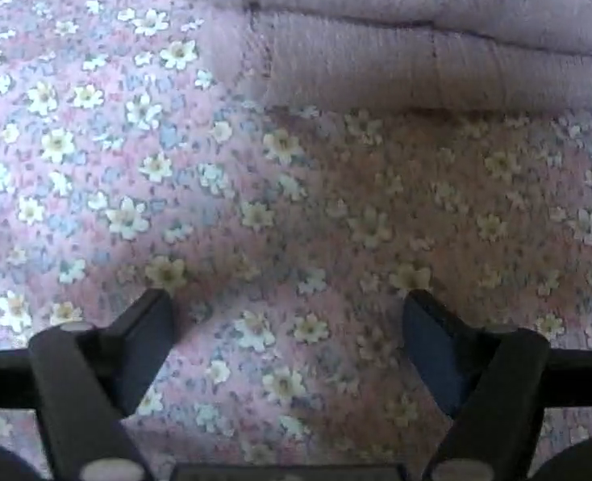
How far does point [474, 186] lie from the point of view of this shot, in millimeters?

179 millimeters

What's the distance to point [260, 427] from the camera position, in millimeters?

146 millimeters

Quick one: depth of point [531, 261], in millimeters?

170 millimeters

